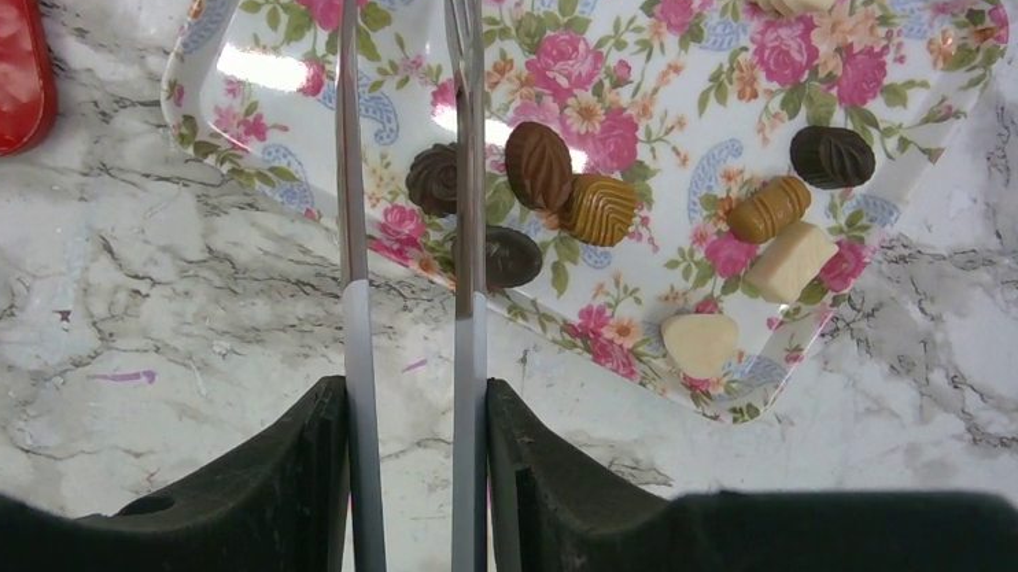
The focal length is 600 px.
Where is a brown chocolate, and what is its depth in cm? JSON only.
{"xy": [539, 168], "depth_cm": 23.2}
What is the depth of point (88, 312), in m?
0.237
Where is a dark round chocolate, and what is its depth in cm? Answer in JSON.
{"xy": [834, 159], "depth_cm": 25.2}
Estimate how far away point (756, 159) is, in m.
0.262
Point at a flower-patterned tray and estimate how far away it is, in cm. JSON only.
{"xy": [677, 81], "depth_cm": 24.6}
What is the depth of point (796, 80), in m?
0.255
